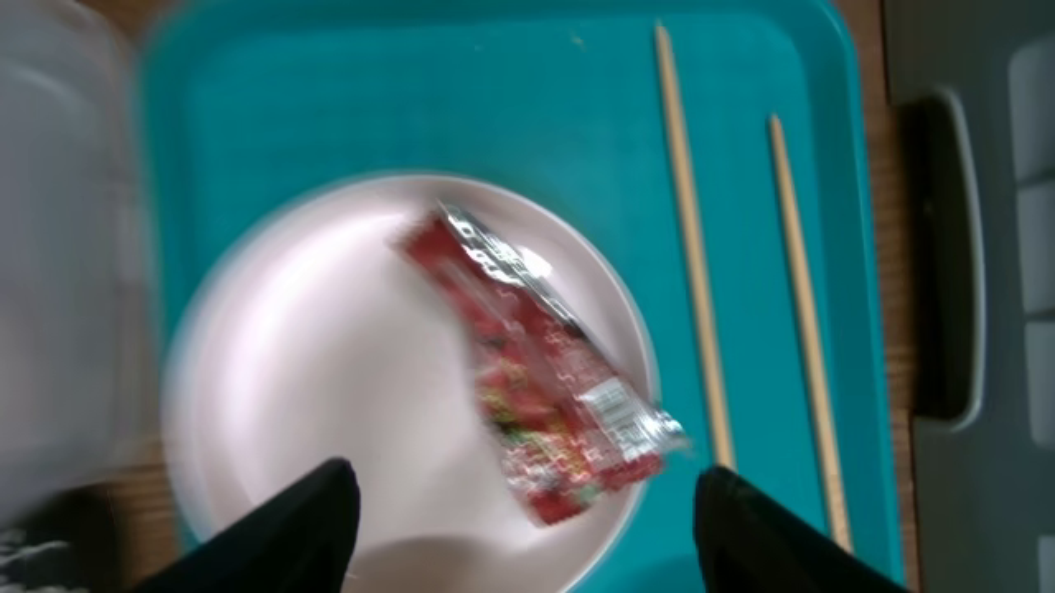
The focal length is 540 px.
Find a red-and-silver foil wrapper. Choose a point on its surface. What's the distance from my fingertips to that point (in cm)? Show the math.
Where the fingertips would meet: pixel (523, 488), depth ≈ 9.5 cm
Red-and-silver foil wrapper: pixel (584, 435), depth ≈ 21.2 cm
Forward = object depth - fingertip depth = 21.2 - 9.5 = 11.7 cm
Right of the fingertips ≈ 2.3 cm
Down from the fingertips ≈ 2.1 cm
Total distance = sqrt(forward^2 + right^2 + down^2) = sqrt(11.7^2 + 2.3^2 + 2.1^2) = 12.1 cm
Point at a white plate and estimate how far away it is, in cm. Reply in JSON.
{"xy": [317, 373], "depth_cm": 22.3}
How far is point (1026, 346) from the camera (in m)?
0.213
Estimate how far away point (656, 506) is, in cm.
24.9
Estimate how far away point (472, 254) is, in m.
0.203
